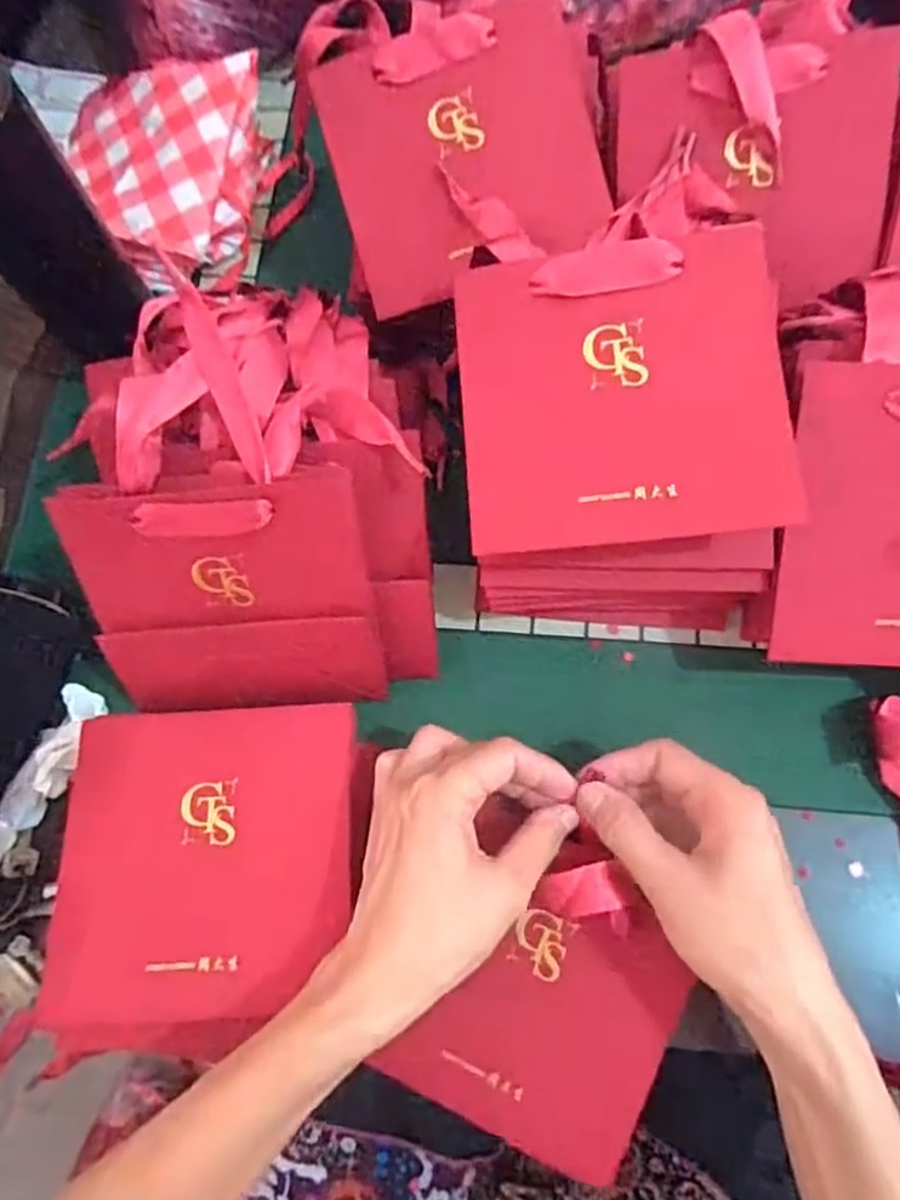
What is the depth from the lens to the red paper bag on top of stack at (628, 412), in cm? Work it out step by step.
Opposite edges: (461, 412), (781, 372)
Real span parallel to the image plane ≈ 14.4 cm
Span in pixels = √((781 - 461)² + (412 - 372)²) = 322 px
Focal length ≈ 730 px
Depth = focal length × real span / span in pixels = 730 × 14.4 / 322 = 32.6 cm
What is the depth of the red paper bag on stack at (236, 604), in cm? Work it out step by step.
Opposite edges: (79, 583), (370, 585)
Real span parallel to the image plane ≈ 14.6 cm
Span in pixels = √((370 - 79)² + (585 - 583)²) = 291 px
Depth = focal length × real span / span in pixels = 730 × 14.6 / 291 = 36.6 cm
